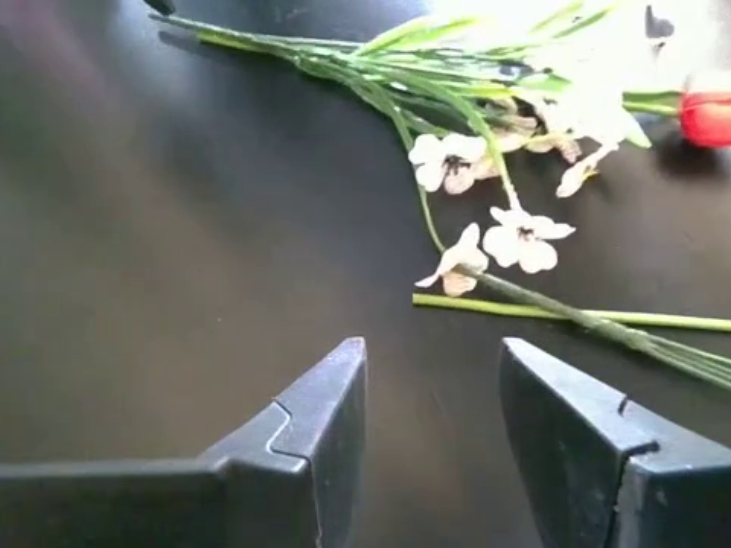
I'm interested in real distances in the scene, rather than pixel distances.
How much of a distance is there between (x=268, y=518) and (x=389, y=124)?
0.842 feet

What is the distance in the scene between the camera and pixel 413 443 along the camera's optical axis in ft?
0.652

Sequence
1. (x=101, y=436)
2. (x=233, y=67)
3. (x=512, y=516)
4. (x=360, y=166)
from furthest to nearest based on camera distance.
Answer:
(x=233, y=67) → (x=360, y=166) → (x=101, y=436) → (x=512, y=516)

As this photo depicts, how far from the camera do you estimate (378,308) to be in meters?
0.228

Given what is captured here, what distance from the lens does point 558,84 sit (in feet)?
0.816

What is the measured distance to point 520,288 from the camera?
0.218 m

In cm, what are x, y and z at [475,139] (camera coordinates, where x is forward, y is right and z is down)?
(23.5, 5.3, -6.5)

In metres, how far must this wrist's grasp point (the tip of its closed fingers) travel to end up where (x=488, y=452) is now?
0.105

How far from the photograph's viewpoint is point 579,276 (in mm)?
223

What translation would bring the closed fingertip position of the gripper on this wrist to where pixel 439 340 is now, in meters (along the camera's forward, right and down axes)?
(0.109, 0.015, 0.010)

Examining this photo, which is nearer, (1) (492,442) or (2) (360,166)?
(1) (492,442)

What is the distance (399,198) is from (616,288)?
112 mm

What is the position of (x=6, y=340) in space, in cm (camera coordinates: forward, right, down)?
(24.3, -16.9, 3.1)

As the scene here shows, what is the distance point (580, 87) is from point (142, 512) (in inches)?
9.16

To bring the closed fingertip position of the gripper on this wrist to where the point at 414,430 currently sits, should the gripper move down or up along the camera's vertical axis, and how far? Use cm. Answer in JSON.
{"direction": "down", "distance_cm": 4.5}

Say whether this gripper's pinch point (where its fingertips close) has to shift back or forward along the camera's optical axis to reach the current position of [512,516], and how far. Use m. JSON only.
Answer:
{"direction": "forward", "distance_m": 0.074}

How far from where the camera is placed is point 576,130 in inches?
8.32

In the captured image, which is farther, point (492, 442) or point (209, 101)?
point (209, 101)

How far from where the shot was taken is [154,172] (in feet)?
0.915

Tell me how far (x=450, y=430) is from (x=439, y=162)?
123 mm

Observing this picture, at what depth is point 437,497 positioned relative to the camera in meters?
0.189

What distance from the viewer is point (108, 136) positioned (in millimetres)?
296

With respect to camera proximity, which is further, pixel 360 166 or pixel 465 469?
pixel 360 166

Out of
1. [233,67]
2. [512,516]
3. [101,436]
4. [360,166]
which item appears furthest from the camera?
[233,67]

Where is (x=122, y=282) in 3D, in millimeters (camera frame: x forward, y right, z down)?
(250, -119, 4)

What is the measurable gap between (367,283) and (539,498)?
15.7cm

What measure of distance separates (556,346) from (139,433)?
182 mm
